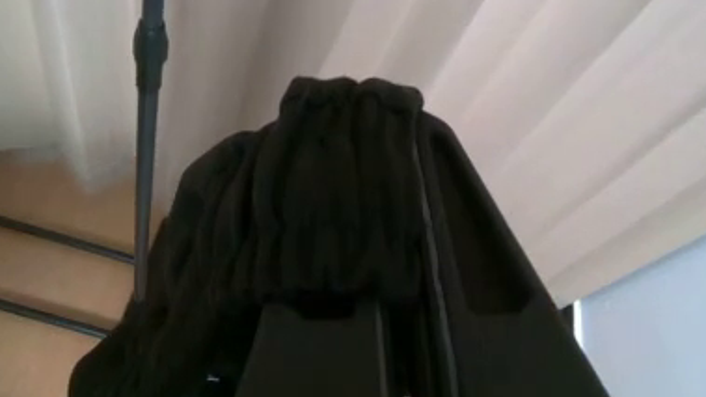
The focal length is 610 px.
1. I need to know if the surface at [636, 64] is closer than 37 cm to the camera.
no
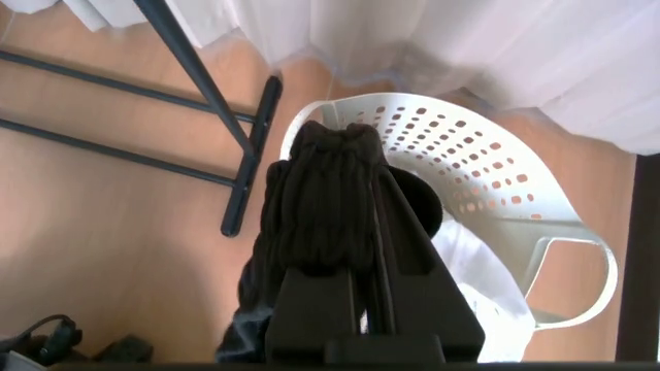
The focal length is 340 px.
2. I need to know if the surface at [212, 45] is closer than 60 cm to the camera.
no
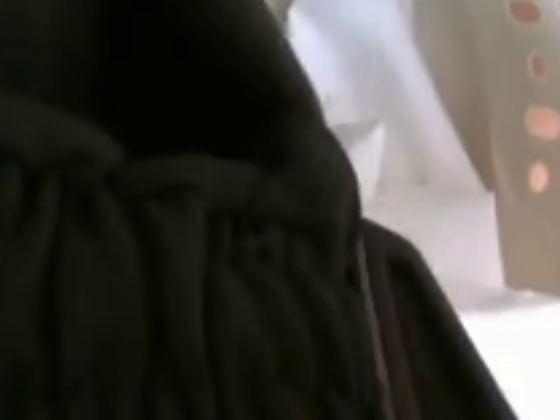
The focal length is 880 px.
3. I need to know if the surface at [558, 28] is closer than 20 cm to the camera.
no
